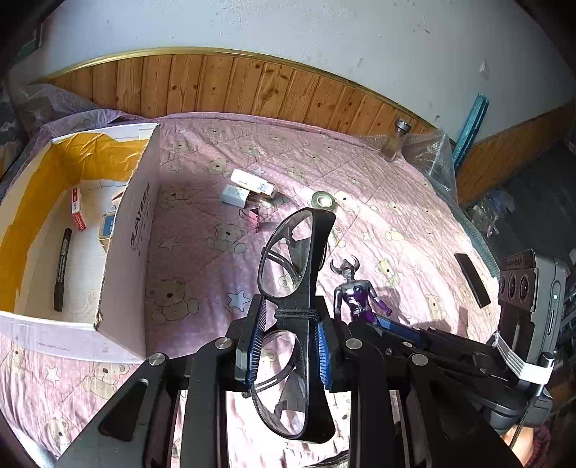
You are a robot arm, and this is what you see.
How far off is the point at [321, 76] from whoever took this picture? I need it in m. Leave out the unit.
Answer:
0.556
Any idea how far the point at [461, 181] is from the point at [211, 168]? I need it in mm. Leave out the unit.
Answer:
1550
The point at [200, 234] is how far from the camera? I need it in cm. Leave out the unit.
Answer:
30.5
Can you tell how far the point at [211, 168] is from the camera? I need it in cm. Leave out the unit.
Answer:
41.3
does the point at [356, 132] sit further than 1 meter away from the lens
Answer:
no
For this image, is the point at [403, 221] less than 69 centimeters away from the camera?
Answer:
yes
